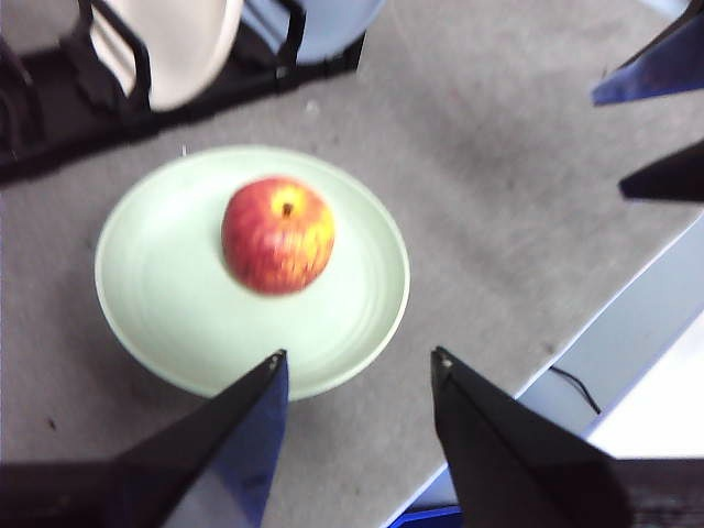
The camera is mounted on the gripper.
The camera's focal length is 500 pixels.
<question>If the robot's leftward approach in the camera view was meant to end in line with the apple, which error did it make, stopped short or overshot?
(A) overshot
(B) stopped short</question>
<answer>B</answer>
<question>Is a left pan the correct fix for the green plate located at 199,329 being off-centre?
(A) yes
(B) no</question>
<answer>A</answer>
